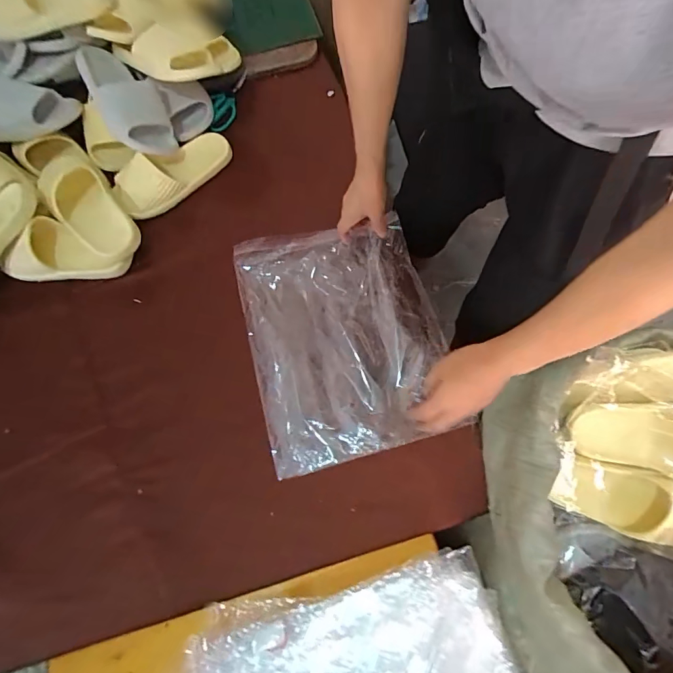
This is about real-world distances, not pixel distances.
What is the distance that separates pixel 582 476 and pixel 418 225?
463 millimetres

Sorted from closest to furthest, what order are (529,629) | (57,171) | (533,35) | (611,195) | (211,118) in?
(533,35), (611,195), (529,629), (57,171), (211,118)

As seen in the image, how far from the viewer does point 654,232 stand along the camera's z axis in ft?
0.95

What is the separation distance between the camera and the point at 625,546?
0.59 m

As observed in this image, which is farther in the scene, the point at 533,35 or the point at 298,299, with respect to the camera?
the point at 298,299

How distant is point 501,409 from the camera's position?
581 millimetres

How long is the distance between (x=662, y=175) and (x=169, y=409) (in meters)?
0.82

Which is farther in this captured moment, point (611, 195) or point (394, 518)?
point (394, 518)

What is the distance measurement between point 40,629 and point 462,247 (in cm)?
125.8

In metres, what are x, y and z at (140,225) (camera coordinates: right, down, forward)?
(-0.356, -0.202, 0.745)

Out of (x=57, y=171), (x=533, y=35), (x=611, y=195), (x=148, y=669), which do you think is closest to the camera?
(x=533, y=35)

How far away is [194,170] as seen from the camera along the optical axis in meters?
0.81

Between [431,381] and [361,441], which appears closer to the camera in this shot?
[431,381]

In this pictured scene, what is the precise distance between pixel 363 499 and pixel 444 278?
86.7 centimetres

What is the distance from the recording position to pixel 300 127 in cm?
99.0

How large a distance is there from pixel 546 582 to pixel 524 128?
1.608ft

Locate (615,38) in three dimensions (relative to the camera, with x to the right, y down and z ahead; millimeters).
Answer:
(147, -157, 217)

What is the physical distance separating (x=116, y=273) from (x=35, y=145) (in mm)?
339

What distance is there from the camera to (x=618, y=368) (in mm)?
509

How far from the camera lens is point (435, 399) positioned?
501 millimetres

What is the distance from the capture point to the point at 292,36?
3.430ft

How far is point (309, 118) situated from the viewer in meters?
1.01

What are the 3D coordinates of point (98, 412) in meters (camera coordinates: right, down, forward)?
(-0.398, 0.126, 0.685)
